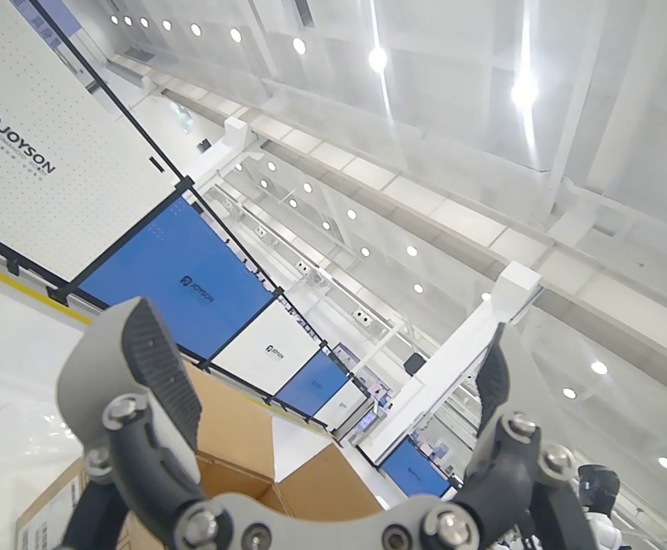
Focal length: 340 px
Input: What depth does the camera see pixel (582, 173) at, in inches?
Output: roughly 296.2 inches
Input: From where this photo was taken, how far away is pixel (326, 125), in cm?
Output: roughly 1199.5 centimeters
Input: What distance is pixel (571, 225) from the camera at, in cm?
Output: roughly 787.7 centimeters
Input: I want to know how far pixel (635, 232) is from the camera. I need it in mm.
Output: roughly 7233 millimeters
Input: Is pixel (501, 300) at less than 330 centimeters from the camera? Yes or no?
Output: no
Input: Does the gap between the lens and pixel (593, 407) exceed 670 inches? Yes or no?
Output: no
